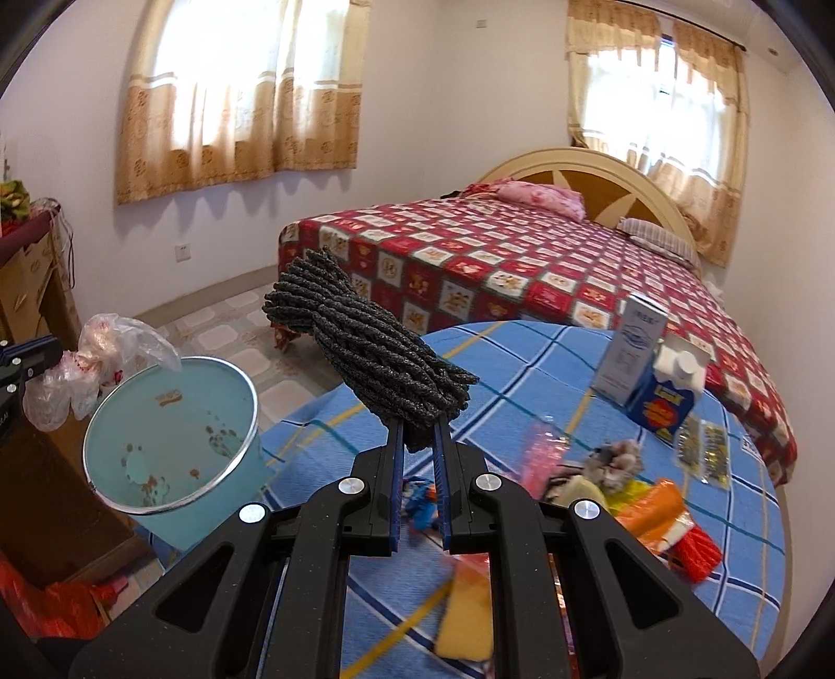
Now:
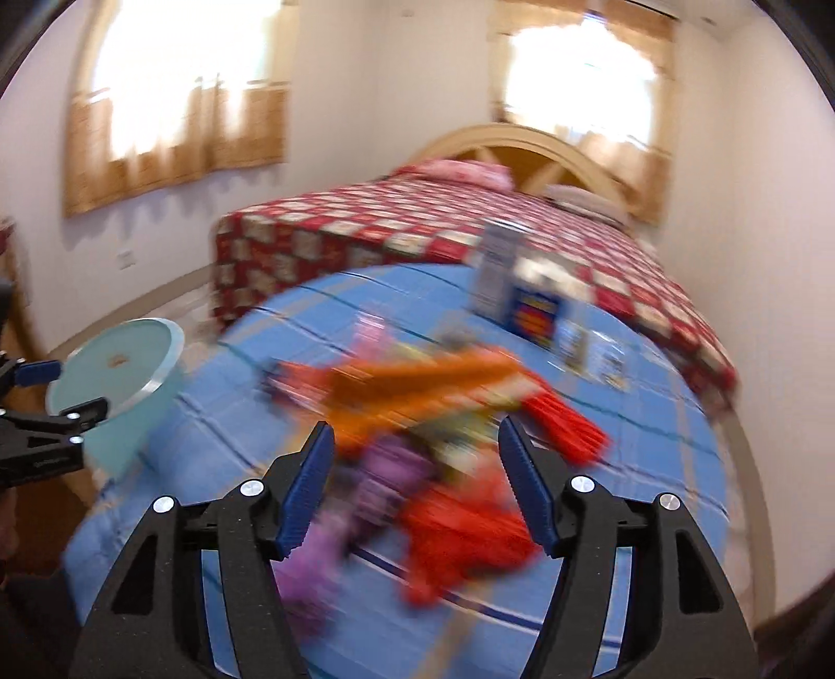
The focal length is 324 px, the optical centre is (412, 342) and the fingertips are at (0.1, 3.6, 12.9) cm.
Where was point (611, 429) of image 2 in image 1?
[718, 537]
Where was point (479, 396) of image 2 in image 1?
[655, 546]
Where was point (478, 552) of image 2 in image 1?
out of view
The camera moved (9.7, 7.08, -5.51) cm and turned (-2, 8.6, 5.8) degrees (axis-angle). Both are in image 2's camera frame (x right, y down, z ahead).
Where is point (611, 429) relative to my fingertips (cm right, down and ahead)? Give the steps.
In image 1: (718, 537)
Lens distortion: too large to triangulate
Depth ≈ 27.0 cm
Right of the camera ≈ 19.8 cm
Down from the camera ≈ 8.6 cm
Offset = (right, down, depth) - fingertips = (19.8, 8.6, 27.0) - (0.1, 3.6, 12.9) = (19.7, 5.0, 14.1) cm
Between the fingers? no
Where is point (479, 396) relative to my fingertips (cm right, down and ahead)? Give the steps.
In image 1: (655, 546)
Lens distortion: too large to triangulate
Depth ≈ 20.9 cm
Right of the camera = (x - centre x) * depth / focal length = (479 - 412) * 20.9 / 324 = 4.3 cm
Down from the camera = (y - centre y) * depth / focal length = (396 - 342) * 20.9 / 324 = 3.5 cm
Offset = (right, down, depth) - fingertips = (4.3, 3.5, 20.9) - (0.1, 3.6, 12.9) = (4.2, -0.1, 8.0) cm
Between the fingers? no
